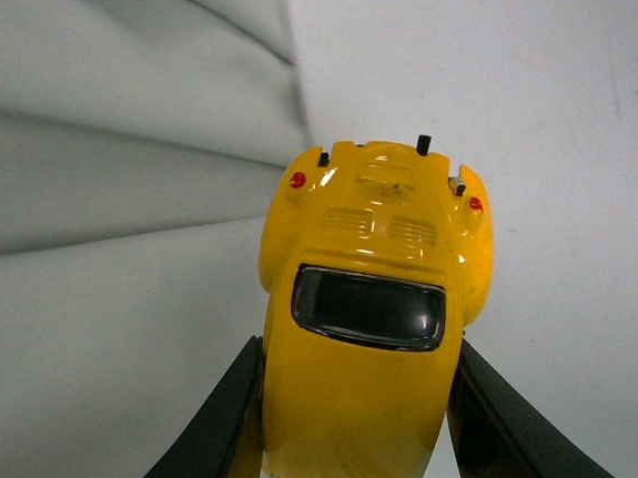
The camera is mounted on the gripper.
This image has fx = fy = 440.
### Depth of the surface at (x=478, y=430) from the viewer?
roughly 0.076 m

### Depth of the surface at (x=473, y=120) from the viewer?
roughly 0.251 m

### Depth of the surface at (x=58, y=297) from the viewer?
roughly 0.128 m

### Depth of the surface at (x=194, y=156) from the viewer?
roughly 0.210 m

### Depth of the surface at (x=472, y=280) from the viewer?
roughly 0.088 m

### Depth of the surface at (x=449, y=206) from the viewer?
roughly 0.090 m

